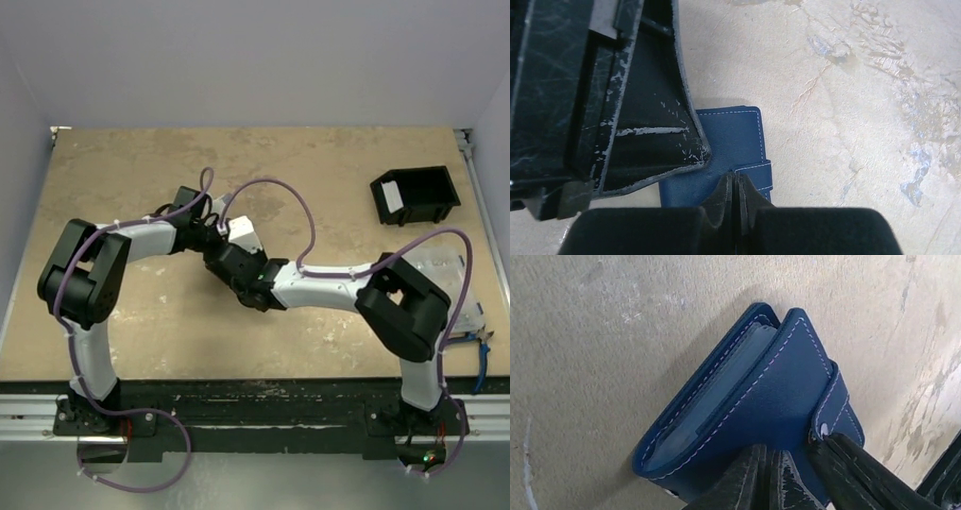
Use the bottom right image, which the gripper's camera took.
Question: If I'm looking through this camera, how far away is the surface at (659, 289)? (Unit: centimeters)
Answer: 12.2 cm.

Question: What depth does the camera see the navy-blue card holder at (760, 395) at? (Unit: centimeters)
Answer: 13.9 cm.

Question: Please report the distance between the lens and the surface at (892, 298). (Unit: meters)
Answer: 0.218 m.

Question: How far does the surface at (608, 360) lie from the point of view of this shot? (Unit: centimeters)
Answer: 12.0 cm.

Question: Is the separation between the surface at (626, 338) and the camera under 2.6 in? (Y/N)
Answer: N.

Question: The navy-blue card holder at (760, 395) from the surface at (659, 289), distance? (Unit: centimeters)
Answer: 4.6 cm.

